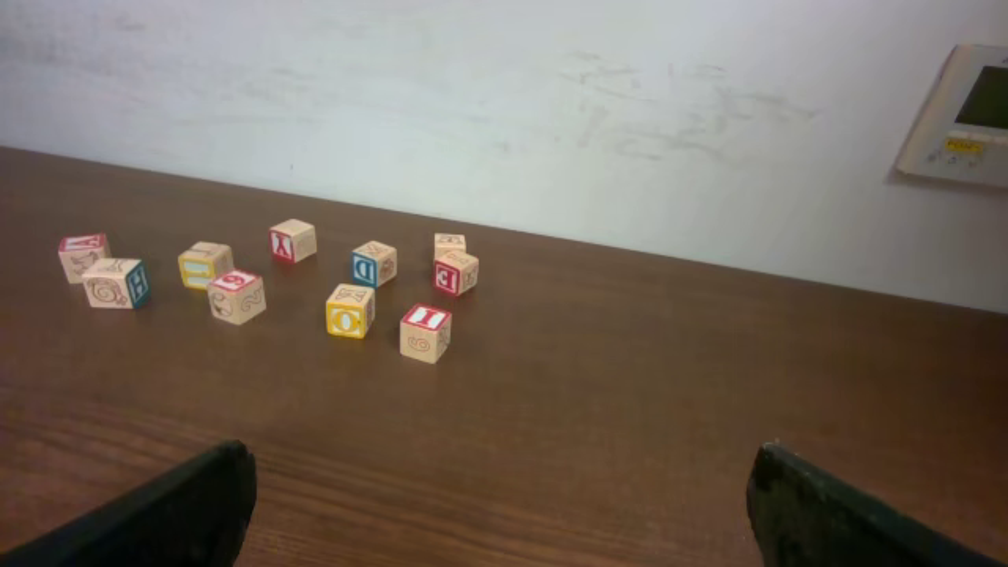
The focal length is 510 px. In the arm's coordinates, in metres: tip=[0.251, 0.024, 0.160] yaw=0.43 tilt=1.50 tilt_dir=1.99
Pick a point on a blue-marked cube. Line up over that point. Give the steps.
Blue-marked cube: pixel (374, 262)
Where the gripper would land: below the picture
Offset right in the picture ≈ -0.100 m
Offset up in the picture ≈ 0.348 m
Picture right, in the arm's axes = (cos(yaw), sin(yaw)) = (cos(0.43), sin(0.43)) = (0.909, 0.417)
Picture up, in the arm's axes = (-sin(yaw), cos(yaw)) = (-0.417, 0.909)
Move = offset right · picture right + offset up · picture up = -0.100 · (0.909, 0.417) + 0.348 · (-0.417, 0.909) = (-0.236, 0.275) m
Target = tip + move = (0.251, 0.024) + (-0.236, 0.275) = (0.015, 0.299) m
Length of the move = √((-0.236)² + 0.275²) = 0.362 m
Lined up to begin with (within 0.02 m)? 0.362 ≥ 0.02, so no
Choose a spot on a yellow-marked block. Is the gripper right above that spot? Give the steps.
Yellow-marked block: pixel (350, 309)
Where the gripper would land: below the picture
Offset right in the picture ≈ -0.100 m
Offset up in the picture ≈ 0.269 m
Picture right, in the arm's axes = (cos(yaw), sin(yaw)) = (cos(0.43), sin(0.43)) = (0.909, 0.417)
Picture up, in the arm's axes = (-sin(yaw), cos(yaw)) = (-0.417, 0.909)
Move = offset right · picture right + offset up · picture up = -0.100 · (0.909, 0.417) + 0.269 · (-0.417, 0.909) = (-0.203, 0.203) m
Target = tip + move = (0.251, 0.024) + (-0.203, 0.203) = (0.048, 0.227) m
Length of the move = √((-0.203)² + 0.203²) = 0.287 m
Lined up (within 0.02 m)? 0.287 ≥ 0.02, so no
